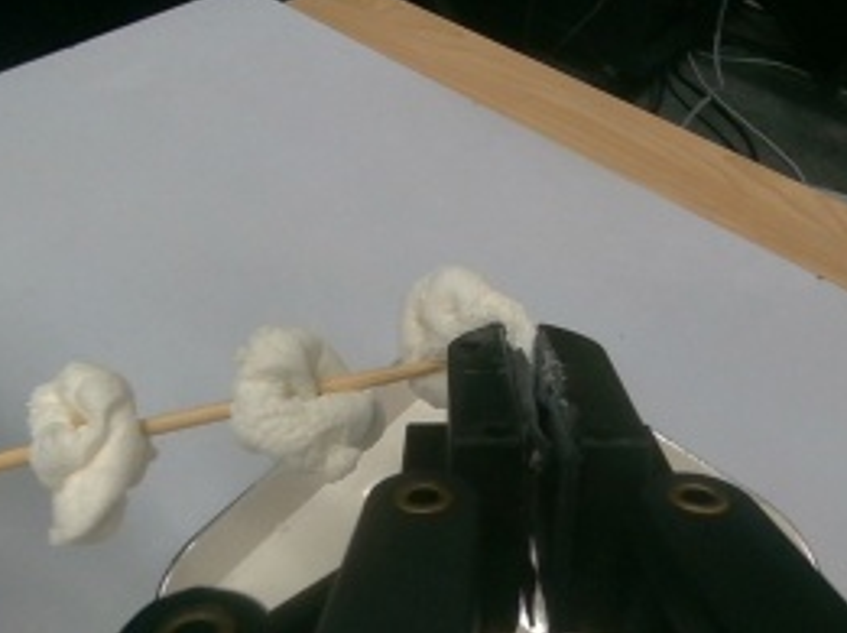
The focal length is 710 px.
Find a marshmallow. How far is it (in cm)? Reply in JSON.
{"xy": [89, 443], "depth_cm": 9.7}
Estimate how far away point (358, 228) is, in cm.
31.9
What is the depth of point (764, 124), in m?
1.585
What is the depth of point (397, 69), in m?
0.409
